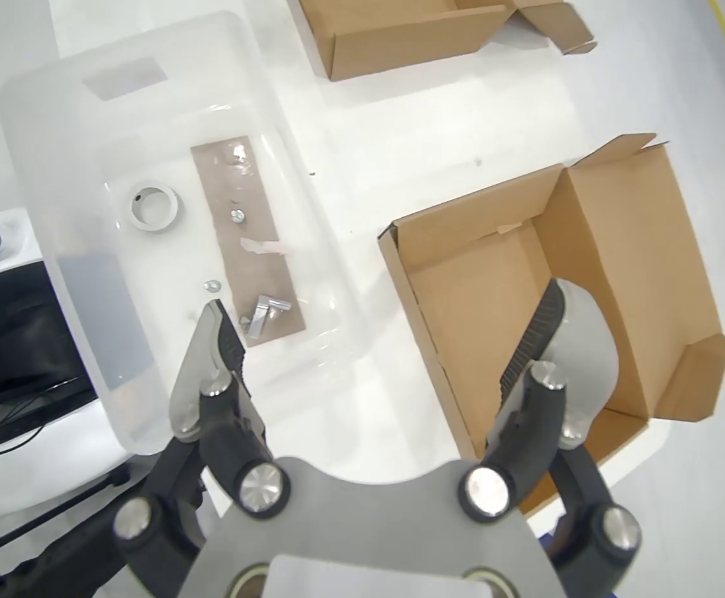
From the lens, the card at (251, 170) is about 12.6in away.
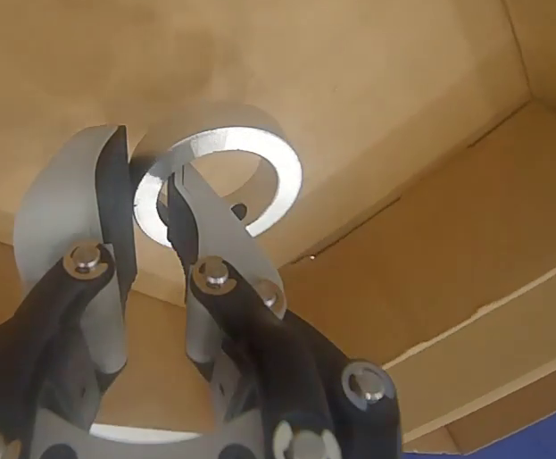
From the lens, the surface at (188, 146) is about 4.7in away.
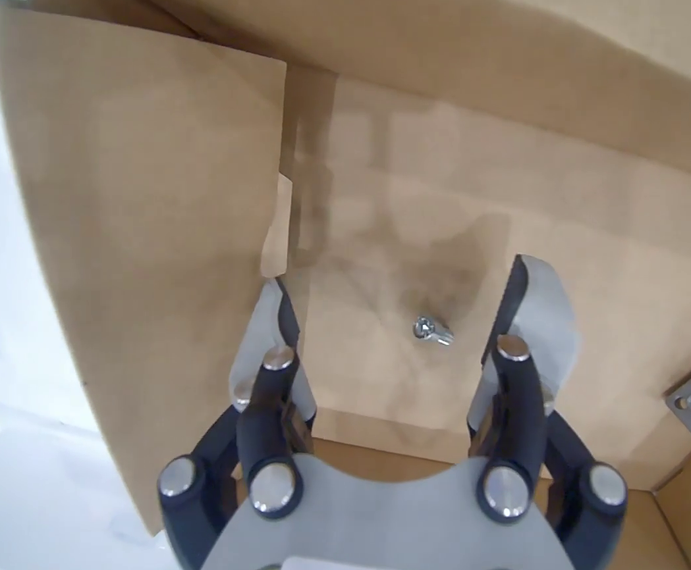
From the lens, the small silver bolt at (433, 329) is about 5.7in away.
